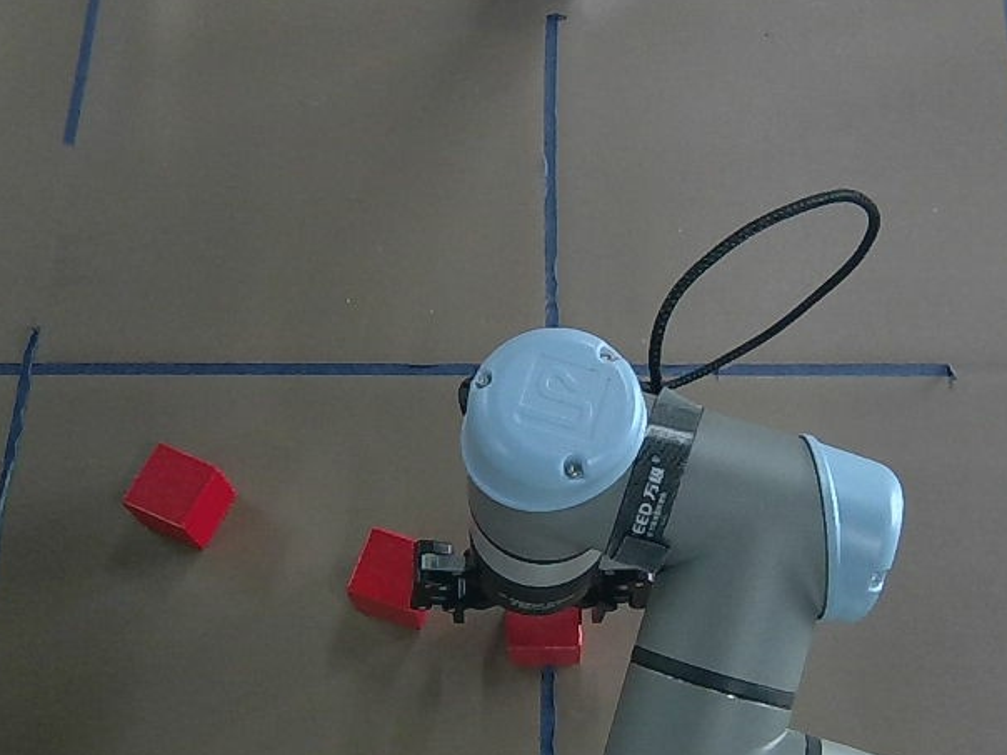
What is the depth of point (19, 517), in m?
0.85
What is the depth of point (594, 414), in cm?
47.8
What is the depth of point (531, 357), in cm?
48.5
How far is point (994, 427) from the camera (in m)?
0.89
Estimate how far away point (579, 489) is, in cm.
48.5
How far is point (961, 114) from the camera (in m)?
0.98
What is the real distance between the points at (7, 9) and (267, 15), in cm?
22.8
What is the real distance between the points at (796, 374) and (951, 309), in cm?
14.2
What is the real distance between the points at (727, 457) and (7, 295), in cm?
67.8
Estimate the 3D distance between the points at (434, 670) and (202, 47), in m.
0.59
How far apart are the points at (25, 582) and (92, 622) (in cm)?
5.8
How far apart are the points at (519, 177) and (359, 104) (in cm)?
15.4
